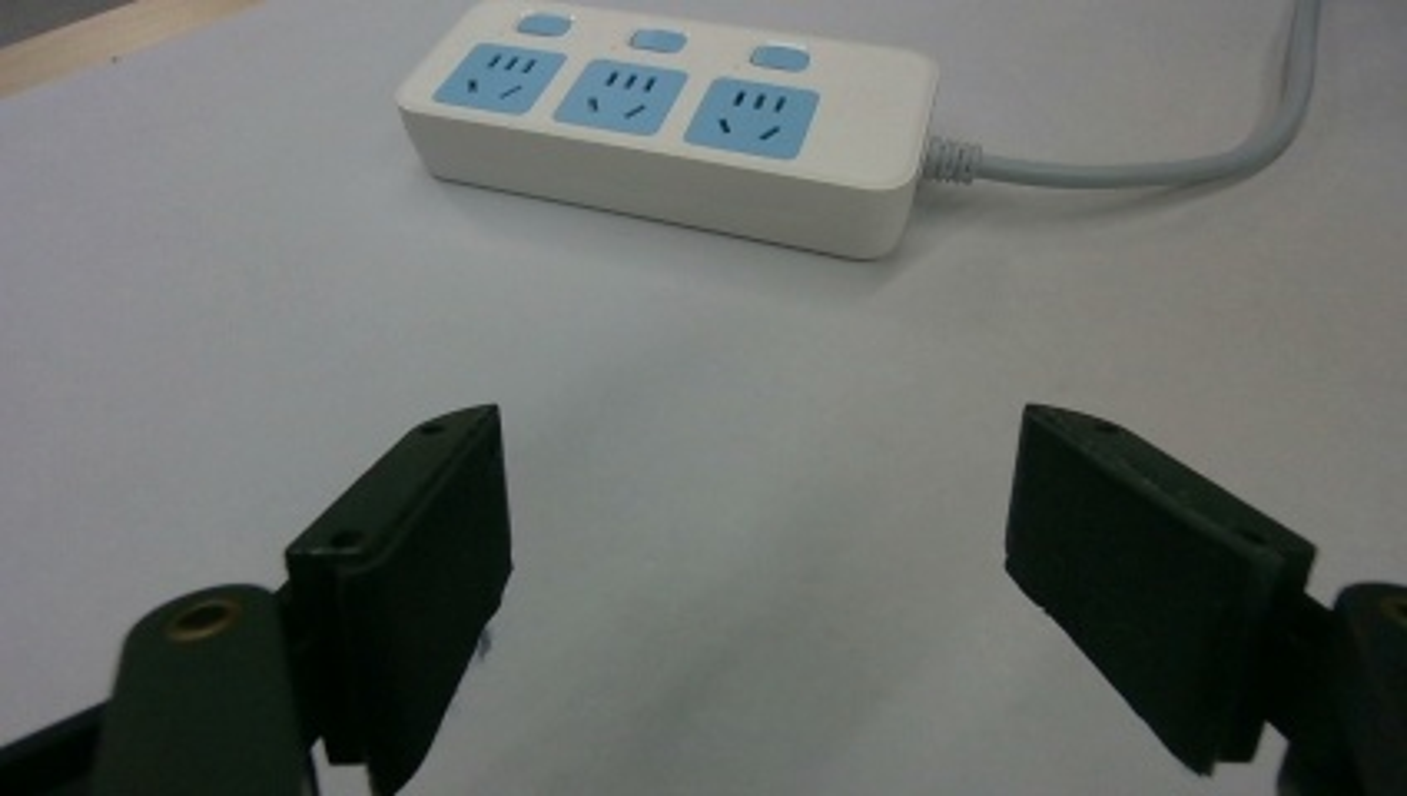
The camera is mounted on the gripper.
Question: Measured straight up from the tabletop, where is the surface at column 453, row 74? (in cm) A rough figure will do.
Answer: around 3 cm

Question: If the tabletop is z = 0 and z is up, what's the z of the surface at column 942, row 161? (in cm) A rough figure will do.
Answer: around 2 cm

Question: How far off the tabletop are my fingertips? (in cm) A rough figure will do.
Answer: around 6 cm

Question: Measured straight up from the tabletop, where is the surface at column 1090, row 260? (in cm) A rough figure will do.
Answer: around 0 cm

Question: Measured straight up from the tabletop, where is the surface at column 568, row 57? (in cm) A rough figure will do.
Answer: around 3 cm

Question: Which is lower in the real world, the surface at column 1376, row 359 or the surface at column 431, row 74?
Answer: the surface at column 1376, row 359

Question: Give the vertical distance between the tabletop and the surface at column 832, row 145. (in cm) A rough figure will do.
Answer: around 3 cm

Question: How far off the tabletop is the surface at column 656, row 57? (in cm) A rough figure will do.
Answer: around 3 cm

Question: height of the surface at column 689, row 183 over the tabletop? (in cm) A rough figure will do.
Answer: around 2 cm

